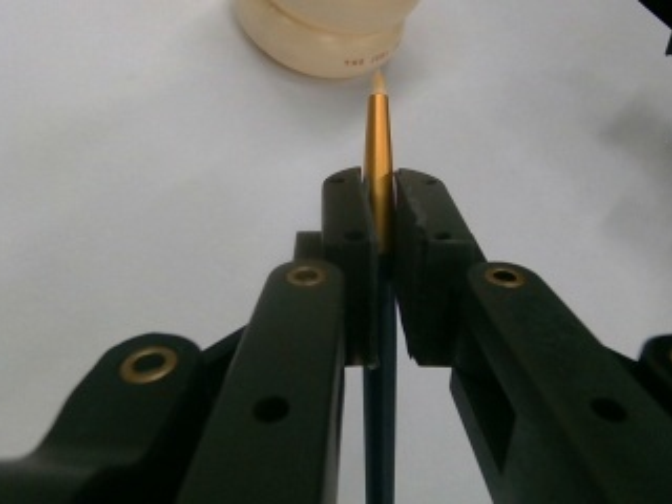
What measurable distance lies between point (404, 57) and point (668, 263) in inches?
8.58

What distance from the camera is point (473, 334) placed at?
0.079 metres

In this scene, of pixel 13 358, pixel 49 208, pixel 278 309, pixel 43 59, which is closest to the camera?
pixel 278 309

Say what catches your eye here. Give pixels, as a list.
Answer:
- pen [376, 148]

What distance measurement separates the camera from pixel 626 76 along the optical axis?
0.361 m

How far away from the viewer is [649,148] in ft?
1.086

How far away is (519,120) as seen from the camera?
0.987 feet

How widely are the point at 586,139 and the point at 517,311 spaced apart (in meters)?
0.299

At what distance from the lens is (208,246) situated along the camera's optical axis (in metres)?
0.208

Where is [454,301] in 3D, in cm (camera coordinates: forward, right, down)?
(8.6, 2.3, 0.9)

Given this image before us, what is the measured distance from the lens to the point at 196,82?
244mm

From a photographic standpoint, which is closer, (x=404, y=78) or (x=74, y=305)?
(x=74, y=305)

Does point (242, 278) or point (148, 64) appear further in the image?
point (148, 64)

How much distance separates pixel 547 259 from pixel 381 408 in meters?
0.195

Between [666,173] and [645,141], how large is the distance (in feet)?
0.093

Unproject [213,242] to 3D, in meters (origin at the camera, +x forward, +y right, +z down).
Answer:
(0.210, -0.056, -0.004)

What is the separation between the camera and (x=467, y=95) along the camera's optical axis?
29.7 centimetres

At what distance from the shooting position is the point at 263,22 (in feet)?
0.793
